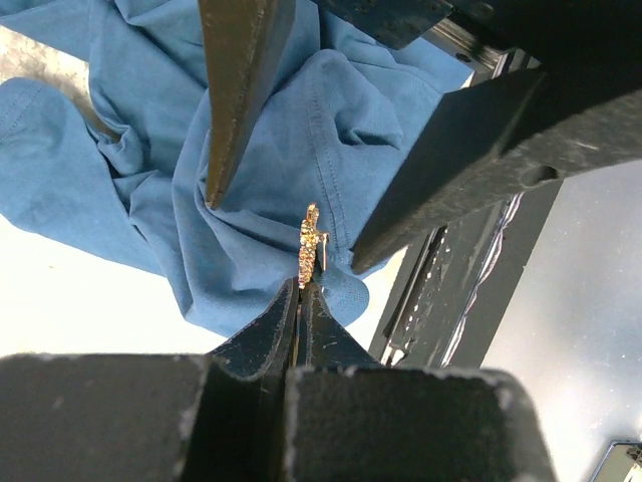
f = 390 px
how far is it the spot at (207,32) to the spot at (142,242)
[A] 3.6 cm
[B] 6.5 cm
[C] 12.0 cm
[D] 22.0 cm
[D]

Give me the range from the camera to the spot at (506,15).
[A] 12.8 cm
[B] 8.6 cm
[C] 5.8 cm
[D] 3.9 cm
[B]

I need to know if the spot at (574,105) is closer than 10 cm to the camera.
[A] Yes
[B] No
[A]

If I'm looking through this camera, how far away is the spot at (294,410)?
3.2 cm

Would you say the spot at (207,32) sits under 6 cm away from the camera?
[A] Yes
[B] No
[B]

